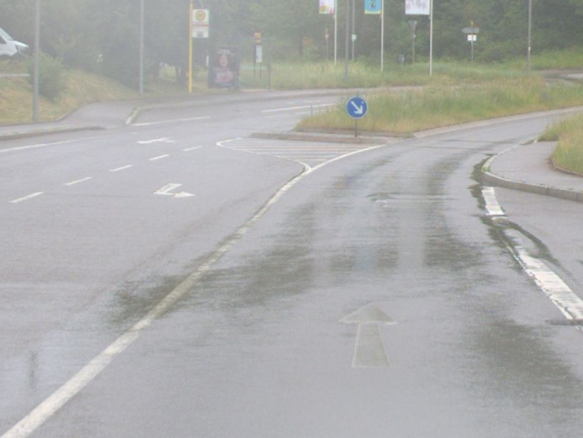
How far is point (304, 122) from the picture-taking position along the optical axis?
7012cm

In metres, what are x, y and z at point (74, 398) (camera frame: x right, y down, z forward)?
(-1.01, 0.83, 12.06)

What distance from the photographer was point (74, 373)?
13.2 metres

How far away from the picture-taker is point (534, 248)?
78.4 feet

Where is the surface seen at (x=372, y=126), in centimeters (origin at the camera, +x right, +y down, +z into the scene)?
(223, -252, 7032)

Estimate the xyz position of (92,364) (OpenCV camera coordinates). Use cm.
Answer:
(-106, 77, 1374)

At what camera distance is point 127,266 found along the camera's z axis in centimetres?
2068

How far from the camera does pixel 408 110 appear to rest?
77.1 meters

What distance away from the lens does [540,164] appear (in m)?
45.3

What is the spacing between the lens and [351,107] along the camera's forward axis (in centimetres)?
7747

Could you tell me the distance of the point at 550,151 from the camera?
48.1 meters

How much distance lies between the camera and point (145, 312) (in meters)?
16.7
